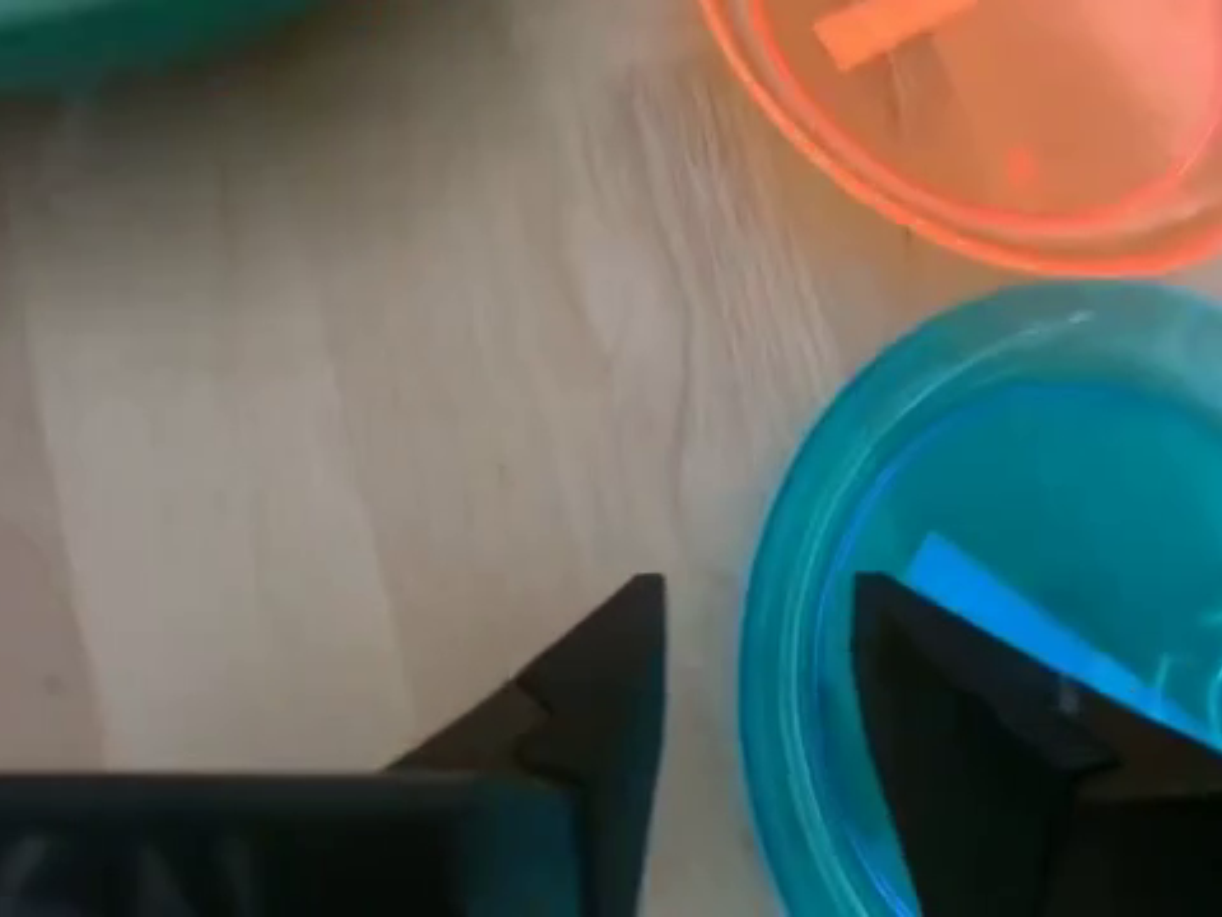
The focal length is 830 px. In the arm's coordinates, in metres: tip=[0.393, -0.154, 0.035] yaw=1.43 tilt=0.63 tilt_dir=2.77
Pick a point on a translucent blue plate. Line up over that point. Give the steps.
Translucent blue plate: pixel (1093, 459)
Going straight down, the gripper lands at: (695, 624)
Error right in the picture ≈ 0.084 m
Error up in the picture ≈ 0.035 m
Picture right, in the arm's axes = (cos(yaw), sin(yaw)) = (cos(1.43), sin(1.43)) = (0.140, 0.990)
Picture up, in the arm's axes = (-sin(yaw), cos(yaw)) = (-0.990, 0.140)
Move = error right * picture right + error up * picture up = 0.084 * (0.140, 0.990) + 0.035 * (-0.990, 0.140) = (-0.023, 0.088) m
New position = tip + move = (0.393, -0.154) + (-0.023, 0.088) = (0.370, -0.066) m
Length of the move = sqrt((-0.023)^2 + 0.088^2) = 0.091 m
Lined up before moving (within 0.02 m)? 0.091 >= 0.02, so no
